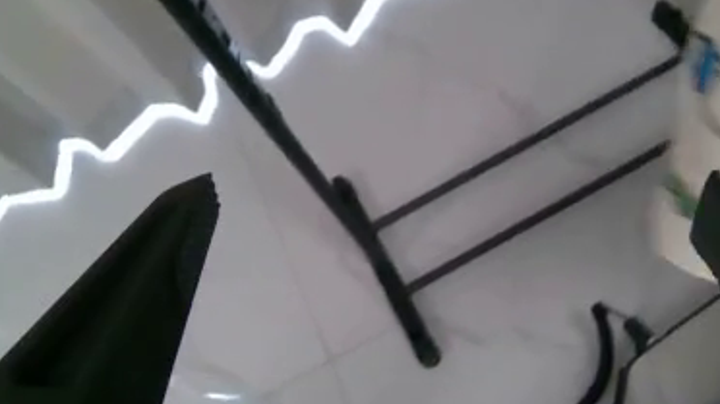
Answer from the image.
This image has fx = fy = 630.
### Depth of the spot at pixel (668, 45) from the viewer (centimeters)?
116.3 cm

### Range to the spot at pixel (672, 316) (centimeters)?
95.8 cm

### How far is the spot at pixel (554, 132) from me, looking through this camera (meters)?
1.147 m

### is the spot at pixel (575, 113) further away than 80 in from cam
No

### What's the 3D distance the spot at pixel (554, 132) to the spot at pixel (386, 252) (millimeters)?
383 mm

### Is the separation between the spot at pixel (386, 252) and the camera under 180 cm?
Yes

